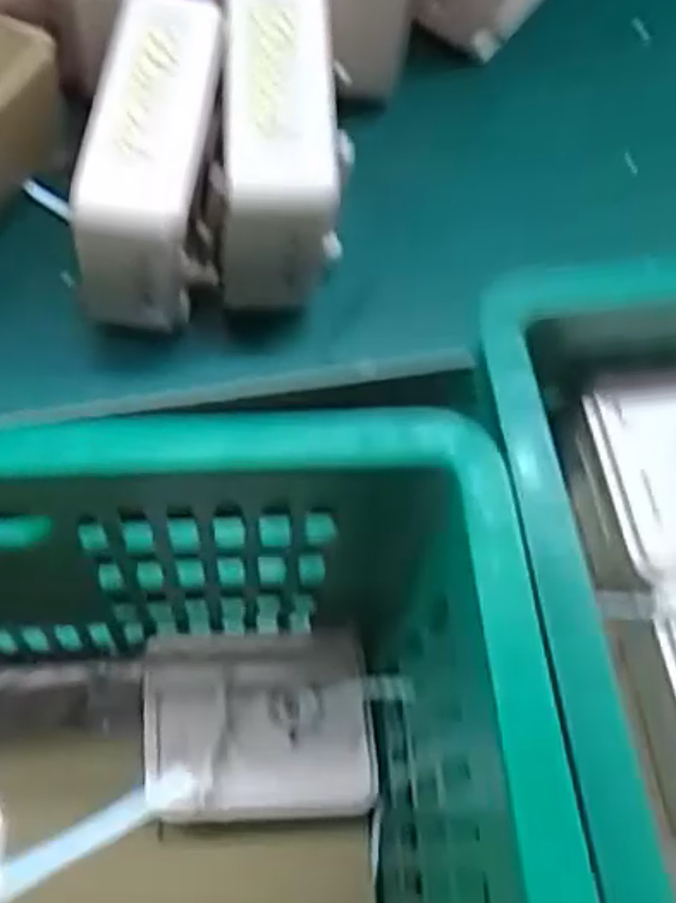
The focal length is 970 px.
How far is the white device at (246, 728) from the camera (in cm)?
53.6
